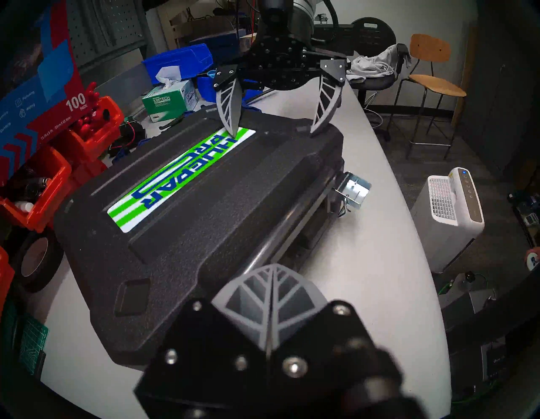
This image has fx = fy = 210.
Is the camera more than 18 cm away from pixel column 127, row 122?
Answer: yes
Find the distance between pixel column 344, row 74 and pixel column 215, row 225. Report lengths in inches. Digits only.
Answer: 7.4
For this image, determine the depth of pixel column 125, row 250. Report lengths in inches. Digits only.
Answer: 5.0
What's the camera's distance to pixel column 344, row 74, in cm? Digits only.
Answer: 18.7
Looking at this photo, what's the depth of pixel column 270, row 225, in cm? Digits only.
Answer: 14.0
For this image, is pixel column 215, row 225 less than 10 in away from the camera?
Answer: yes
